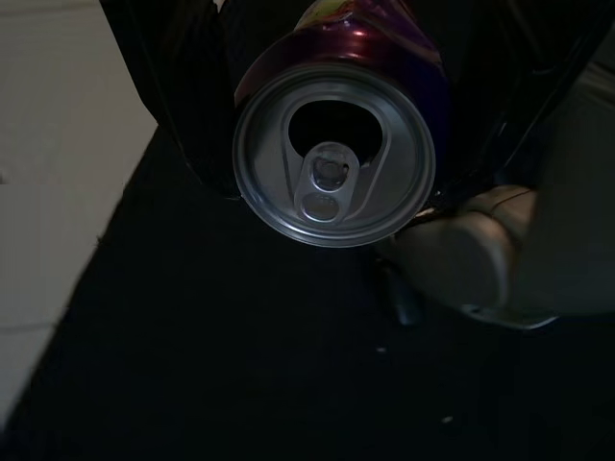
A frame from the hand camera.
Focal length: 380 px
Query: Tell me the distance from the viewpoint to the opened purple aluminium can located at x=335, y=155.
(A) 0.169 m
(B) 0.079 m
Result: (B)
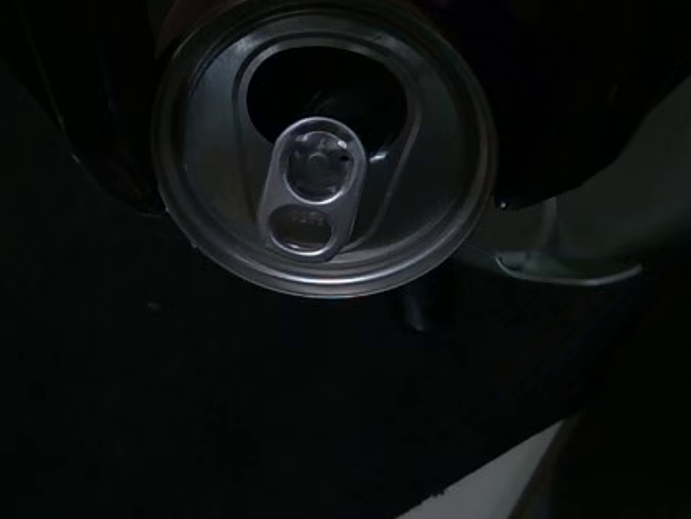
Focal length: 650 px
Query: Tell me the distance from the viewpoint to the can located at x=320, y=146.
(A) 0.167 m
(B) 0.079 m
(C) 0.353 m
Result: (B)
